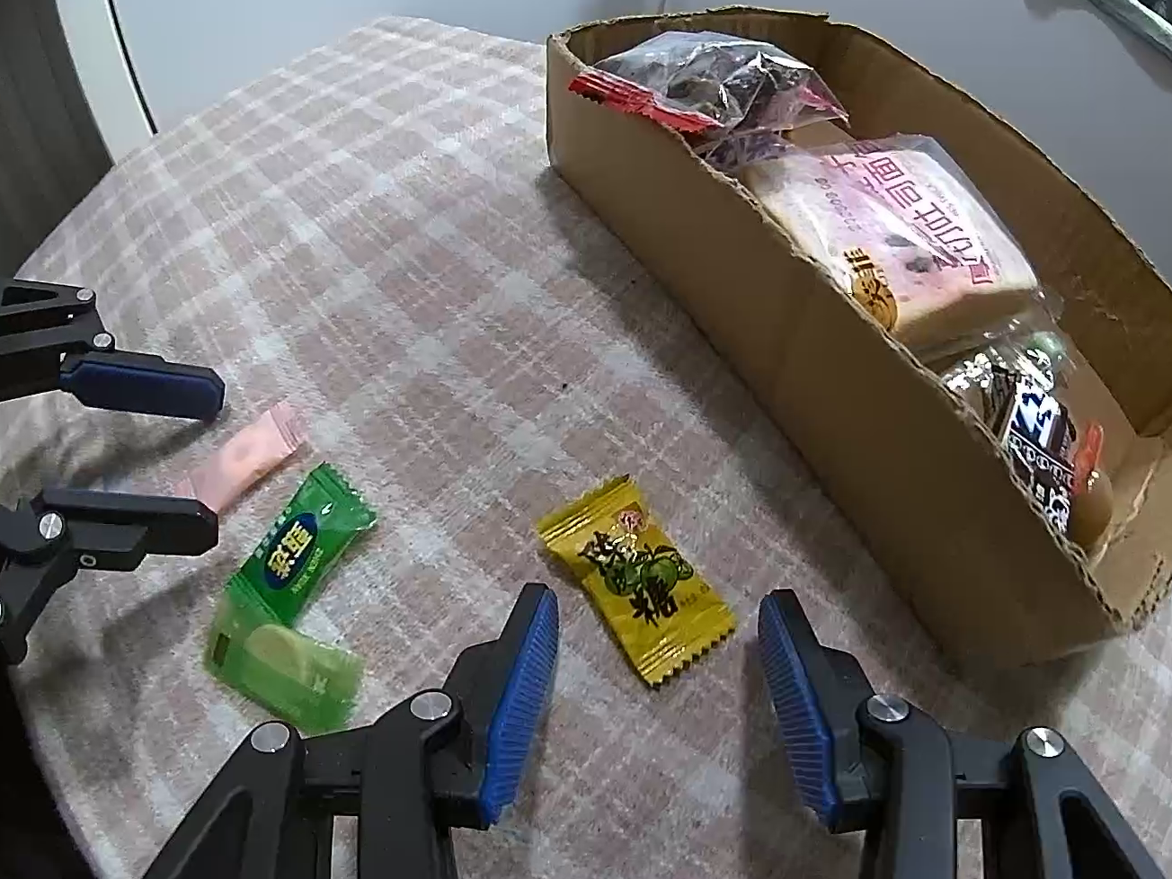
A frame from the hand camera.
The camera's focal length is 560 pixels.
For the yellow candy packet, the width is 0.9 inches.
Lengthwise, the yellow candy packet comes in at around 1.9 inches.
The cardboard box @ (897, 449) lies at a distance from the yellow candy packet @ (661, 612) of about 2.6 inches.
